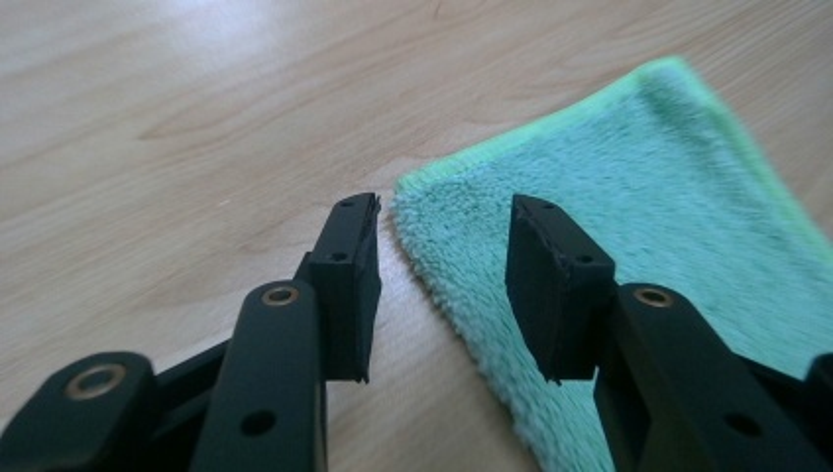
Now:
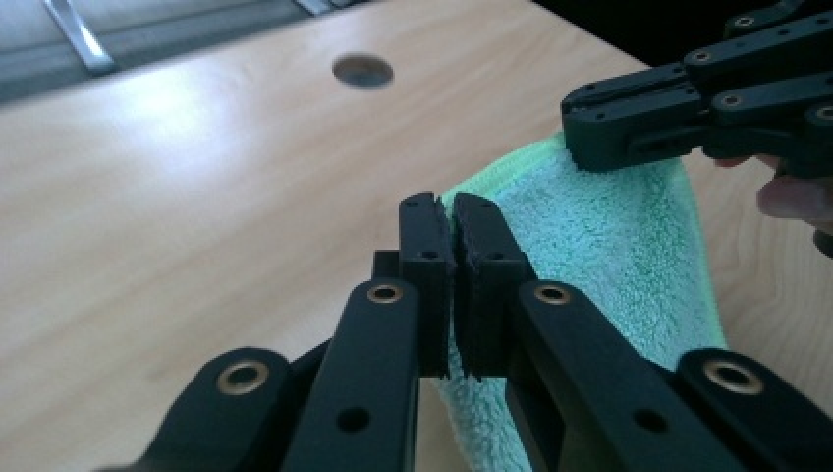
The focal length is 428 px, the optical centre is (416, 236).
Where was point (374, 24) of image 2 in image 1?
out of view
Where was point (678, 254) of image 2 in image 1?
moved
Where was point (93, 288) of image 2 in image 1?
[74, 30]
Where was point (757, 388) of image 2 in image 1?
on the gripper
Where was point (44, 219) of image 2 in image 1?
out of view
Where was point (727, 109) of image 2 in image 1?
out of view
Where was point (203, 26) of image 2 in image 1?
out of view
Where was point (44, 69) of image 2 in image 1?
out of view
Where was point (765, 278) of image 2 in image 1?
out of view
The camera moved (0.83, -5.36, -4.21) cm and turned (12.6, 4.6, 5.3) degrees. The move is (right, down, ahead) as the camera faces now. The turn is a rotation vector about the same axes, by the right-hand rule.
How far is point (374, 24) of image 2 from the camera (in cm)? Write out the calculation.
Match in image 1: out of view, so can't triangulate
Depth by eye ≈ 39.1 cm
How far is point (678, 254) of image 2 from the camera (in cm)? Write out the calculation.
Match in image 1: it moved, so can't triangulate
Depth by eye ≈ 14.1 cm
